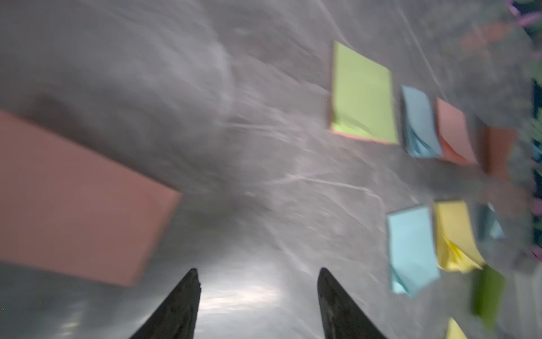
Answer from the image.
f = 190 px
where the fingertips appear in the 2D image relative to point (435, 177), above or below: below
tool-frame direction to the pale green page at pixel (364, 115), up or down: up
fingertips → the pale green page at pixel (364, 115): 6.7 inches
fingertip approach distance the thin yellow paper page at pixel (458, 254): 4.0 inches
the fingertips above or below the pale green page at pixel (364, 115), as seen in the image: below
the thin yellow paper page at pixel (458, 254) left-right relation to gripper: right
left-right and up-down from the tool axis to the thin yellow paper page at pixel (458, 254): 9.6 inches to the right, 4.1 inches down
